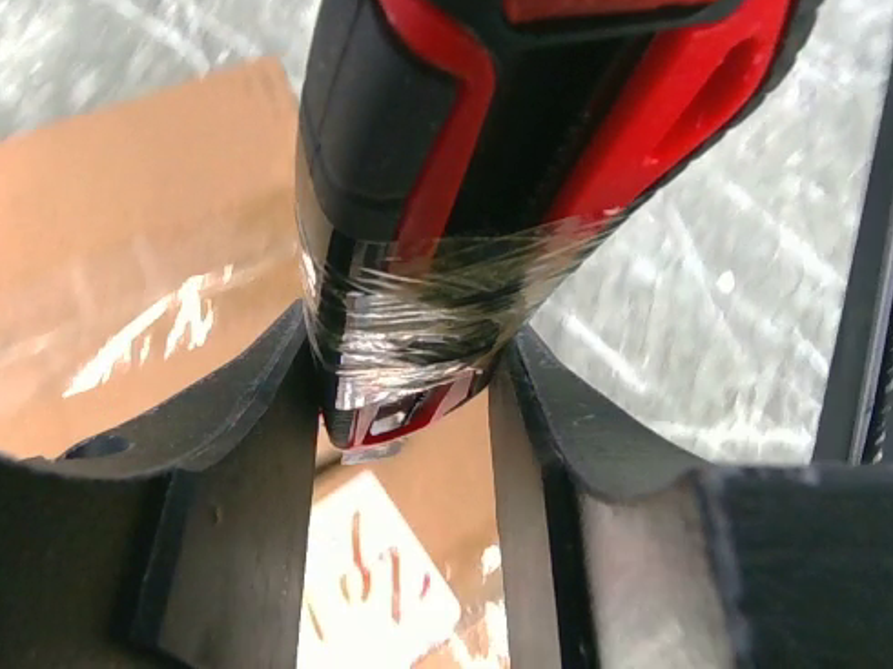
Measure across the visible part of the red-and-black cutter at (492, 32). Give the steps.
True size ≈ 3.7 cm
Endpoints: (316, 32), (808, 32)
Size in pixels = 808 − 316 = 492 px
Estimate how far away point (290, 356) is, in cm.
11.0
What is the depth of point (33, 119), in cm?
38.2
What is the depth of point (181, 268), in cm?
27.5
